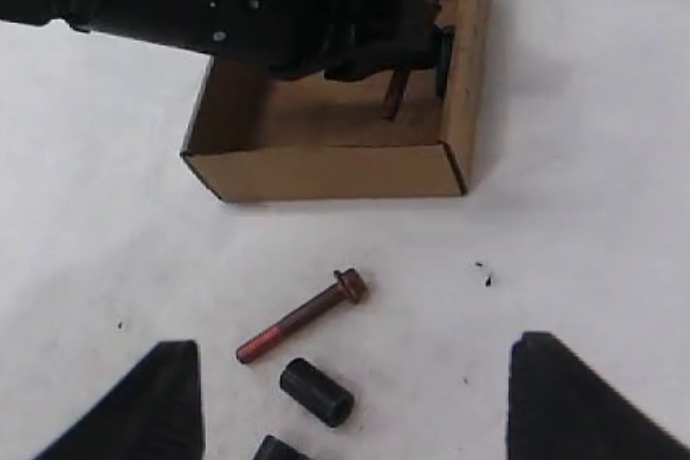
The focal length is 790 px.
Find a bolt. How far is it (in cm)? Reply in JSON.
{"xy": [349, 287], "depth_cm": 39.3}
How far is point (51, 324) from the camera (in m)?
0.449
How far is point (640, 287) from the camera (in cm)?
35.9
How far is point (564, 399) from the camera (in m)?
0.101
